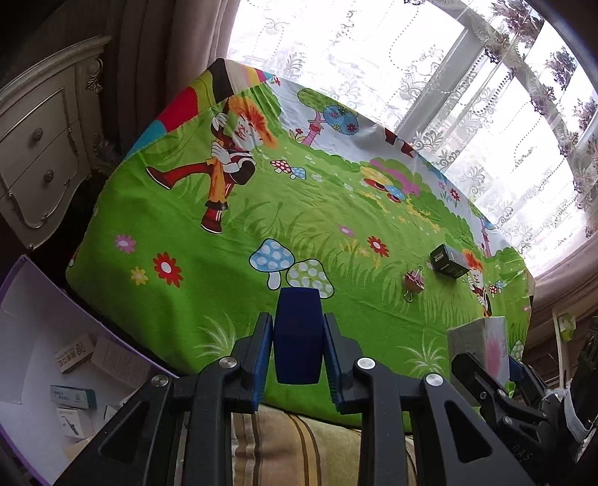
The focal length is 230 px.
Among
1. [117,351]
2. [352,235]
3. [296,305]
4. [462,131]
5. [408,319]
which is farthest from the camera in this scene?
[462,131]

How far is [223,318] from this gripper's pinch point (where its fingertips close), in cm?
10.3

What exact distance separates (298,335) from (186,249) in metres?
0.17

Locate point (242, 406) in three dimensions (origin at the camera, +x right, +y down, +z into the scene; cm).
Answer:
(-1.6, 4.6, 6.0)

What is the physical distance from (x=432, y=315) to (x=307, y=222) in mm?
241

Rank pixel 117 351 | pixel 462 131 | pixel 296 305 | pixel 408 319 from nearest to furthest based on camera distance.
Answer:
pixel 296 305, pixel 117 351, pixel 408 319, pixel 462 131

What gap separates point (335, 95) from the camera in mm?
521

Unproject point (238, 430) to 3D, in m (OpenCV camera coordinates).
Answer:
(-0.049, 0.150, 0.155)

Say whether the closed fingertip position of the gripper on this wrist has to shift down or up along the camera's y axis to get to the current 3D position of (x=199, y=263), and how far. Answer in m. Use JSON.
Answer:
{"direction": "up", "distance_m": 0.030}

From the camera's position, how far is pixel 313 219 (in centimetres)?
31.7

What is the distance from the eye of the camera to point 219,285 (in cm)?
21.9

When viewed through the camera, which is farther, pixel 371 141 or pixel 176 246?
pixel 371 141

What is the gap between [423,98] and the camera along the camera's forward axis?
0.46 meters

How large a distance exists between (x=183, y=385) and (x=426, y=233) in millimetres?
488

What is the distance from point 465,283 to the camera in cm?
39.7

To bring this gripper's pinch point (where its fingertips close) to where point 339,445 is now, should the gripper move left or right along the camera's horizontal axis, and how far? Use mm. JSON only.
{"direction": "right", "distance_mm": 37}

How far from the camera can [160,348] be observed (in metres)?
0.17

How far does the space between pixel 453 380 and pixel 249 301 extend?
7.69 inches

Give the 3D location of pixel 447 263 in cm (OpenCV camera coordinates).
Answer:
(26.8, 0.9, 34.2)

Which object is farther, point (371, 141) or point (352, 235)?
point (371, 141)

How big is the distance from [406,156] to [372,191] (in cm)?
22.8

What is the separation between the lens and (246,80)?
322mm

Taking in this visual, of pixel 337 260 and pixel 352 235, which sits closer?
pixel 337 260

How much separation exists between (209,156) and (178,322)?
222mm

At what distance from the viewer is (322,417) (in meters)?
0.19

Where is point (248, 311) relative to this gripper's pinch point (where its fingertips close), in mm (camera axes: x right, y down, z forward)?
(-45, 17, 86)

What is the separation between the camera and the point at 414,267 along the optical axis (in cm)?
34.9
